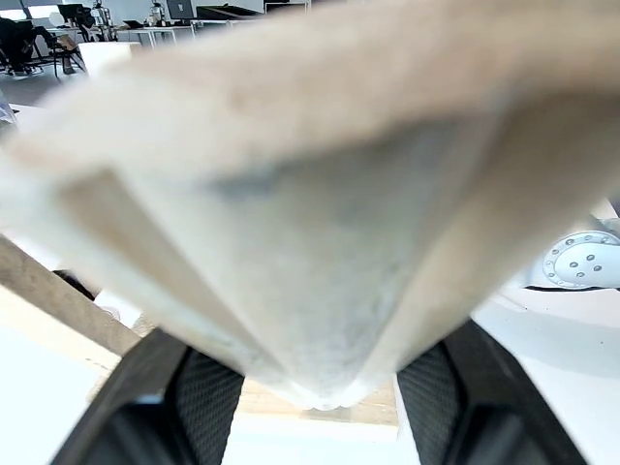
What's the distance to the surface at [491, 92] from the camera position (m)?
Roughly 0.040 m
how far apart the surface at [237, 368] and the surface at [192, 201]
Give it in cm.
Roughly 4.6 cm
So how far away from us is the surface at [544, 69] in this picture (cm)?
Roughly 4.1 cm
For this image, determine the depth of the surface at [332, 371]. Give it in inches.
Roughly 2.9 in
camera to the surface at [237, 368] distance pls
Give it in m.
Roughly 0.073 m
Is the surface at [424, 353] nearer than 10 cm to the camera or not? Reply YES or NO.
YES
